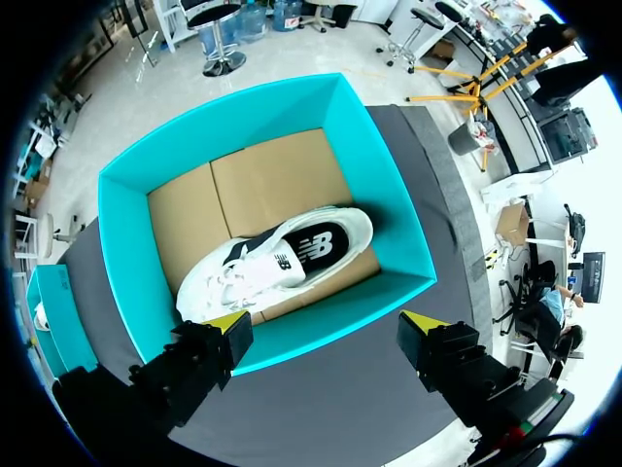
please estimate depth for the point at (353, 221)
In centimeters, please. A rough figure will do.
Approximately 24 cm.

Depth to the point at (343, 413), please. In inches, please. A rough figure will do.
Its depth is about 12 in.

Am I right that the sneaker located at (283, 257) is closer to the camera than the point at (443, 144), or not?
Yes.

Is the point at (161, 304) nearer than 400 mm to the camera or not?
Yes.

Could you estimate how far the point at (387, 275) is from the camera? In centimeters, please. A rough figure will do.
Close to 31 cm.

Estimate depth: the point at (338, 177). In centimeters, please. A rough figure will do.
It's roughly 34 cm from the lens.

